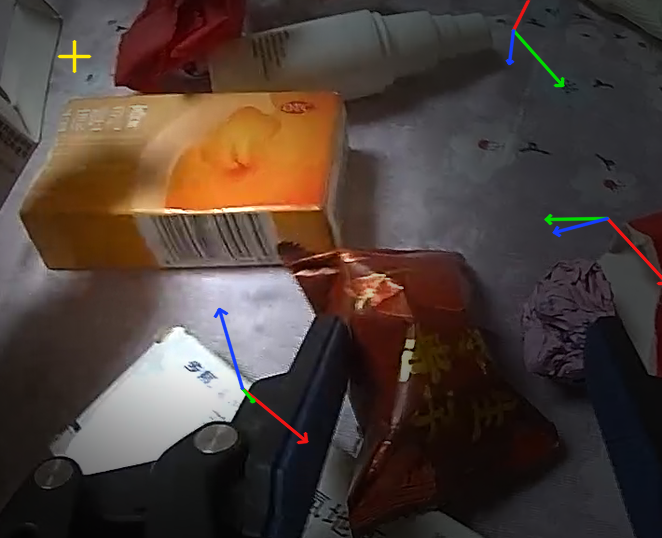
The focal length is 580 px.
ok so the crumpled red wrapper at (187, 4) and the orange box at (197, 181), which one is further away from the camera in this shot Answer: the crumpled red wrapper
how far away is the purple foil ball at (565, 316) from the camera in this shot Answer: approx. 0.137 meters
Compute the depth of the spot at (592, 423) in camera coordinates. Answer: approx. 0.130 meters
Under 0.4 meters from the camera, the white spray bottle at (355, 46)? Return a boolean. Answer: true
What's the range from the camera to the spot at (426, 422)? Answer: approx. 0.106 meters
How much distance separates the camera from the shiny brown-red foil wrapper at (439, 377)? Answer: approx. 0.107 meters
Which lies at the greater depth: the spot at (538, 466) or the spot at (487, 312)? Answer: the spot at (487, 312)
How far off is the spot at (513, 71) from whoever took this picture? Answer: approx. 0.195 meters
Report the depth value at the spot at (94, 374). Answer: approx. 0.159 meters
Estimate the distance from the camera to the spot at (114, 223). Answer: approx. 0.160 meters
